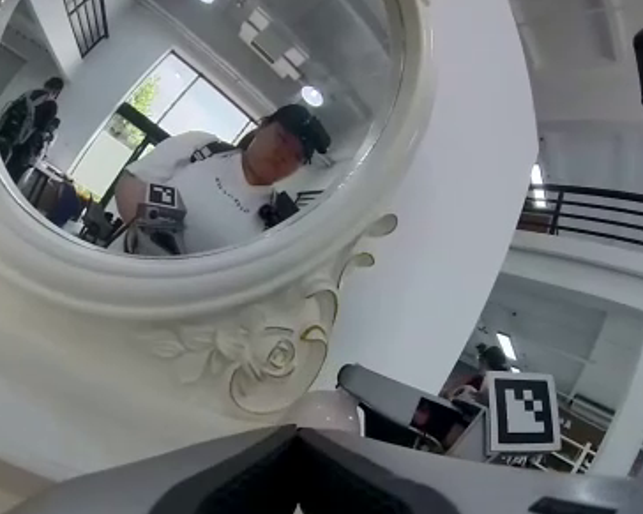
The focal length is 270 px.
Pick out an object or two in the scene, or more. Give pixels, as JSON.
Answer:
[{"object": "black balcony railing", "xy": [619, 212]}]

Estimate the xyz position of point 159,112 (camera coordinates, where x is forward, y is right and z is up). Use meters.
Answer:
(0.222, -0.154, 0.146)

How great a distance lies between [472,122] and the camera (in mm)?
489

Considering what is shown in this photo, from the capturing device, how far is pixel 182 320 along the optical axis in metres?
0.225

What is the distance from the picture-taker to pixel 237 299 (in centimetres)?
24.5

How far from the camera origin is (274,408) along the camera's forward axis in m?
0.286

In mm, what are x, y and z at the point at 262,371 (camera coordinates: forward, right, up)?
(269, -64, -125)

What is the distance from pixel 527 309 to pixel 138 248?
377.2 cm

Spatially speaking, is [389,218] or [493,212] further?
[493,212]

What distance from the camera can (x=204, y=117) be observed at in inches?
9.75

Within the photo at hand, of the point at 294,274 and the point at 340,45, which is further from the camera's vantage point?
the point at 340,45

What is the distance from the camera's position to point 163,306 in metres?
0.206

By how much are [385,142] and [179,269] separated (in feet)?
0.940

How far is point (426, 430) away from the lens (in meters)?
0.183

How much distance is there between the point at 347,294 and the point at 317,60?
0.306 m

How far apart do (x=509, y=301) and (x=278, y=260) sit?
359.9 cm

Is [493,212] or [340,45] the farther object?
[493,212]

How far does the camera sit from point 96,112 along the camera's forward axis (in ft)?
0.613
